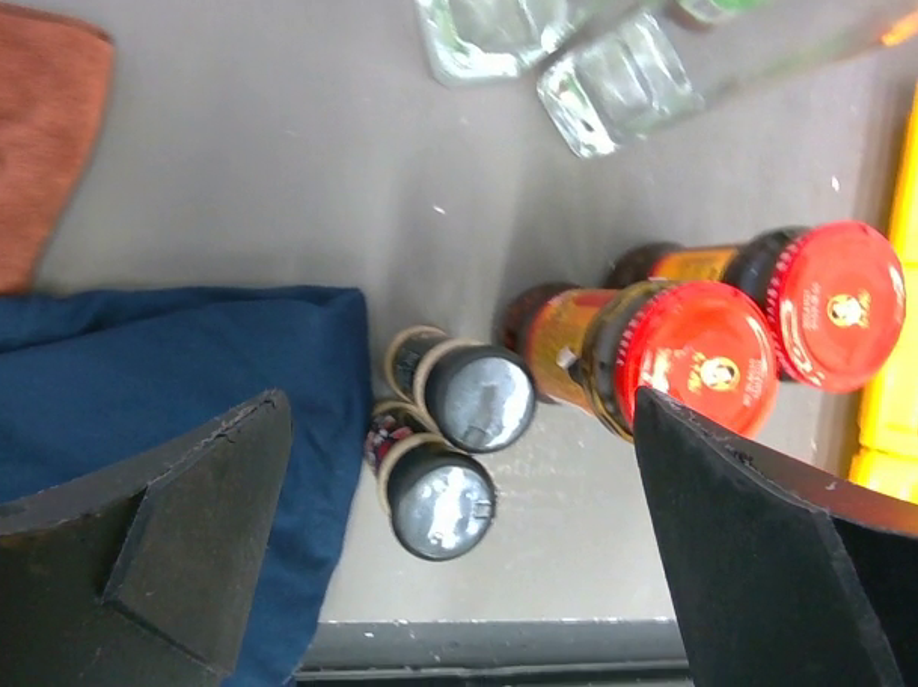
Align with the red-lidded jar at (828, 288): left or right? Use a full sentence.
To reach the red-lidded jar at (828, 288), the hand has to go right.

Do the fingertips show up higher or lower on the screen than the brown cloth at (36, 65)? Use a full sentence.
In the camera image, the fingertips appear lower than the brown cloth at (36, 65).

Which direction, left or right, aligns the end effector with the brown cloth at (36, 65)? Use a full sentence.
The lateral correction needed for the brown cloth at (36, 65) is to the left.

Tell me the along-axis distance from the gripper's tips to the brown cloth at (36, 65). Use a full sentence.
Counting only the direction the gripper points, the brown cloth at (36, 65) is ahead of the jaw tips by 153 millimetres.

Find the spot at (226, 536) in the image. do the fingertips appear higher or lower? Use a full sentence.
The fingertips are higher in the image.

